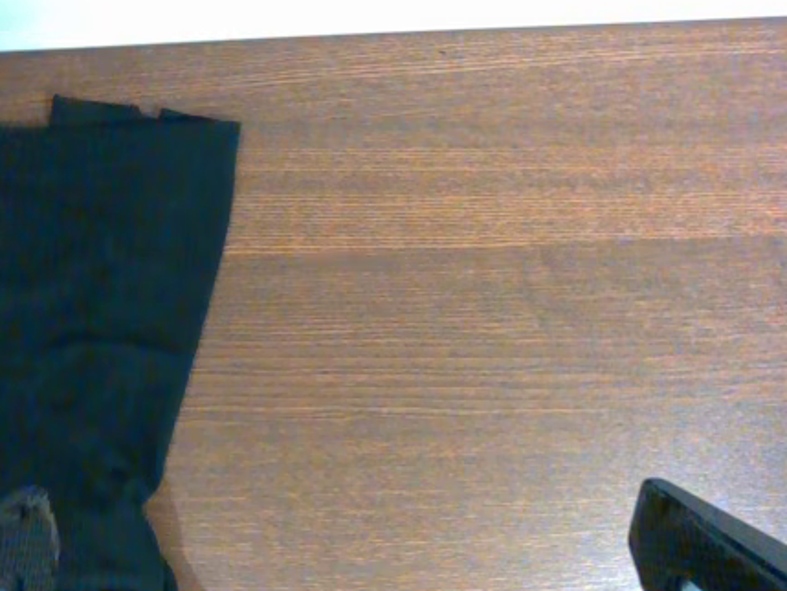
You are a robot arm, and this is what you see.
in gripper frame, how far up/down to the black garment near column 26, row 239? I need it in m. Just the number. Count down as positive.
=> 0.057
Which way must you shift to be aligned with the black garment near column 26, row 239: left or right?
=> left
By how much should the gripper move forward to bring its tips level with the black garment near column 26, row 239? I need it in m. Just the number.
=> 0.285
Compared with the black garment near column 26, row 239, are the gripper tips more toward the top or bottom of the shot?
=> bottom
